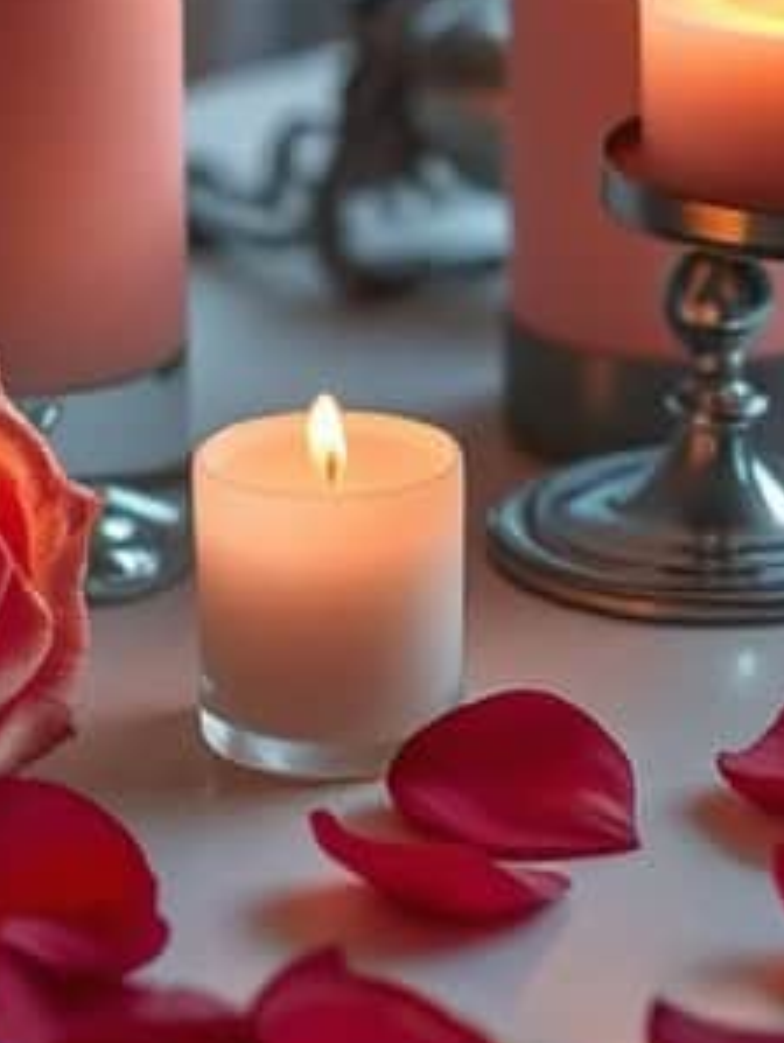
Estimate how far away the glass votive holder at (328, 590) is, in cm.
154.3
